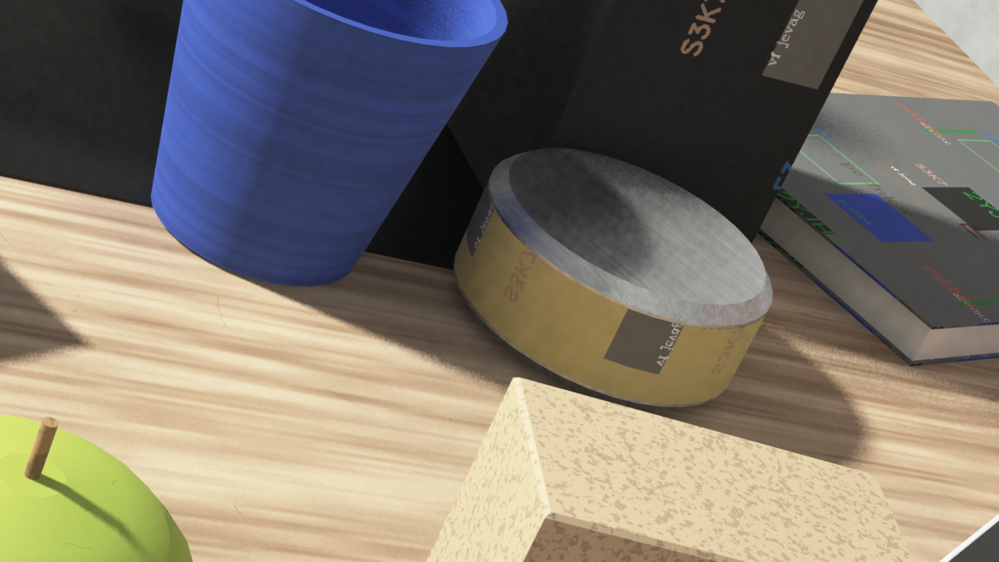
The book located at (900, 220) sits 69.6 centimeters from the camera.
The range from the camera to the can located at (611, 279) is 52.0 centimeters.
The book located at (900, 220) and the can located at (611, 279) sit about 20.8 centimeters from each other.
As the crow flies, the point at (705, 175) to the point at (484, 6) is 11.1 centimeters.
The estimated depth of the point at (484, 6) from the camera is 52.8 centimeters.
Measured from the camera, the point at (738, 109) is 59.8 centimeters away.
From the point at (366, 244) to the point at (838, 220) it is 20.3 centimeters.
